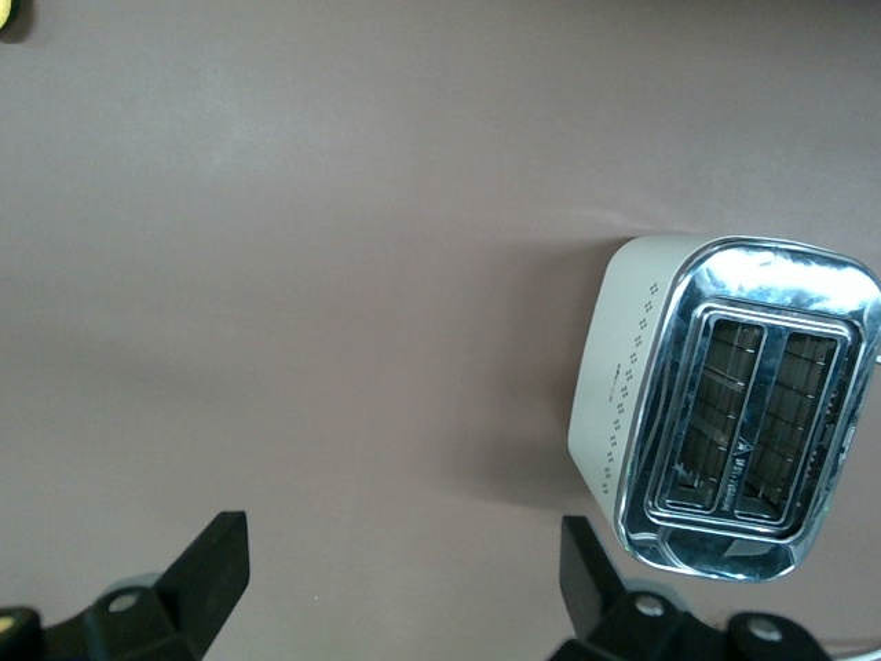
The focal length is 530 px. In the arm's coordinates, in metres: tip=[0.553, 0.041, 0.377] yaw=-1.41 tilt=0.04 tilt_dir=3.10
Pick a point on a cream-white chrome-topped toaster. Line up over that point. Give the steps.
Cream-white chrome-topped toaster: pixel (733, 347)
Going straight down, the gripper lands at: (432, 333)
Gap right in the image ~ 0.219 m
Gap up in the image ~ 0.013 m (measured parallel to the ground, though from here the point appears below the landing spot)
Image right, in the arm's axes = (cos(yaw), sin(yaw)) = (cos(-1.41), sin(-1.41)) = (0.160, -0.987)
Image up, in the arm's axes = (-sin(yaw), cos(yaw)) = (0.987, 0.160)
Move = gap right * image right + gap up * image up = 0.219 * (0.160, -0.987) + 0.013 * (0.987, 0.160) = (0.048, -0.214) m
Goal = tip + move = (0.553, 0.041) + (0.048, -0.214) = (0.601, -0.173) m
Distance to move = sqrt(0.048**2 + (-0.214)**2) = 0.219 m
Lined up before moving (within 0.02 m)? 0.219 >= 0.02, so no
